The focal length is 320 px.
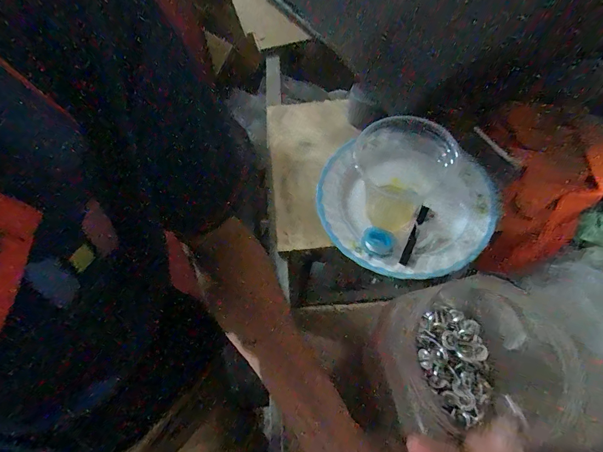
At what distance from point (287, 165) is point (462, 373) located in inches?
15.14

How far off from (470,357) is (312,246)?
0.760 feet

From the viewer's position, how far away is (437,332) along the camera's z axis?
34.5cm

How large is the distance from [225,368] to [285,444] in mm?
137

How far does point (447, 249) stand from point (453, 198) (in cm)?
8.5

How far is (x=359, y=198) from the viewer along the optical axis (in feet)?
1.593

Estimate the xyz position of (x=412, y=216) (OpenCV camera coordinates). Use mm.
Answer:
(161, -14, 469)

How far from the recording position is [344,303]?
0.424 metres

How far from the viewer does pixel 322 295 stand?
436mm

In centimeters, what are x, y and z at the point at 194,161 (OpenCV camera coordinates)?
(-11.9, -7.1, 35.8)

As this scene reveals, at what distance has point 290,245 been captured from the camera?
475mm

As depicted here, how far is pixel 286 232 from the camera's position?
48.5 cm

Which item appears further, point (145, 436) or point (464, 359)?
point (145, 436)

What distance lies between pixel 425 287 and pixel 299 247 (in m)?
0.178

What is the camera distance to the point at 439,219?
0.466 meters

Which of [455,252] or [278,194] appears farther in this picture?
[278,194]

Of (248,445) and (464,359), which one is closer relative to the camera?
(464,359)

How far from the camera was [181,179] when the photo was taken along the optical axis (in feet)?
1.184

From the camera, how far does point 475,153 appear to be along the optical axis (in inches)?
19.80

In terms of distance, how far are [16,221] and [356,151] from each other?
1.432 ft

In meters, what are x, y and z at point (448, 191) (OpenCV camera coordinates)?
(0.220, -0.051, 0.483)
